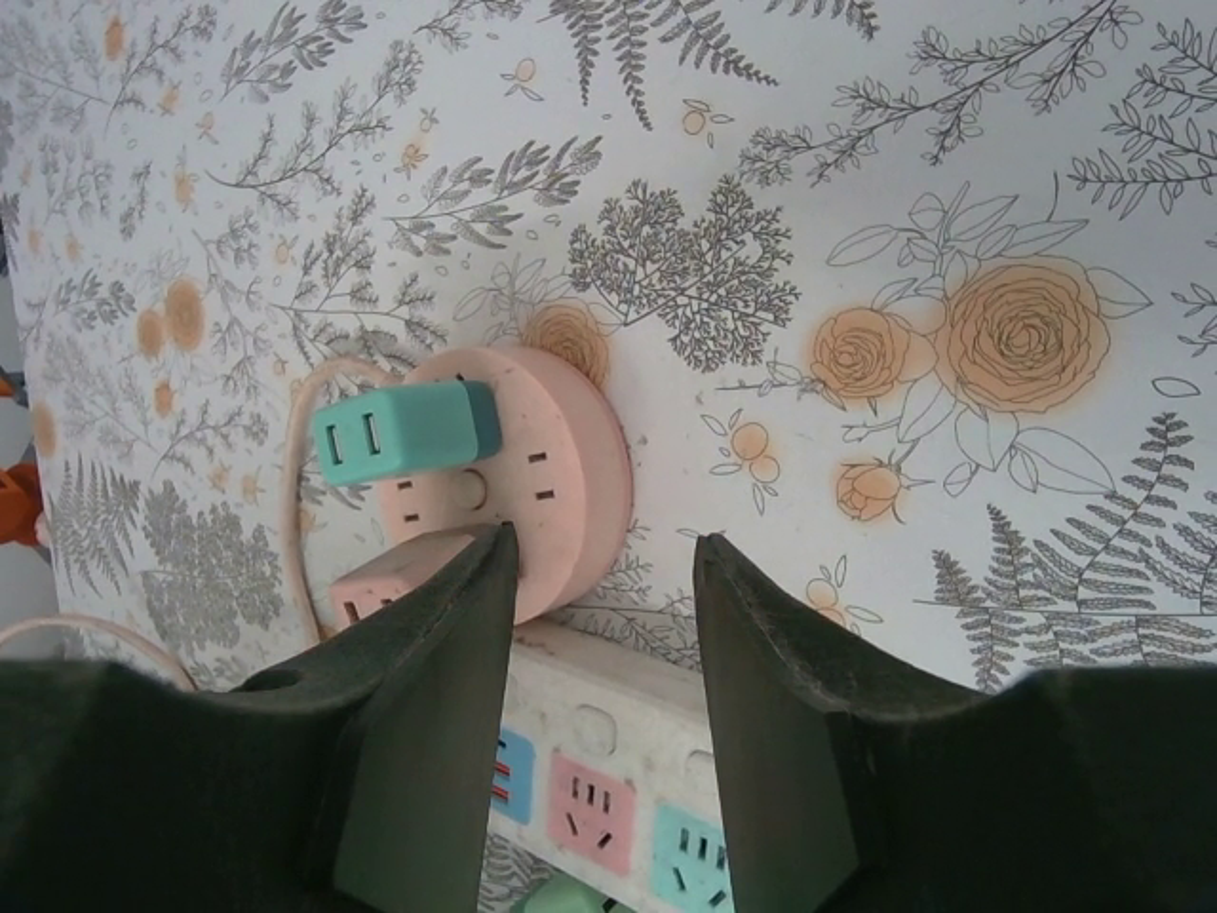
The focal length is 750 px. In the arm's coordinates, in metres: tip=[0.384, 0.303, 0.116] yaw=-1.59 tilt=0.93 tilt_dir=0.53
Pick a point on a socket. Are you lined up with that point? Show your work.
Socket: pixel (594, 719)
Going straight down, the gripper lands at: (794, 487)
Gap right in the image ≈ -0.054 m
Gap up in the image ≈ -0.078 m
Image right, in the arm's axes = (cos(yaw), sin(yaw)) = (cos(-1.59), sin(-1.59)) = (-0.019, -1.000)
Image up, in the arm's axes = (-sin(yaw), cos(yaw)) = (1.000, -0.019)
Move = gap right · image right + gap up · image up = -0.054 · (-0.019, -1.000) + (-0.078) · (1.000, -0.019) = (-0.077, 0.055) m
Goal = tip + move = (0.384, 0.303) + (-0.077, 0.055) = (0.307, 0.358) m
Length of the move = √((-0.077)² + 0.055²) = 0.095 m
Lined up (within 0.02 m)? 0.095 ≥ 0.02, so no
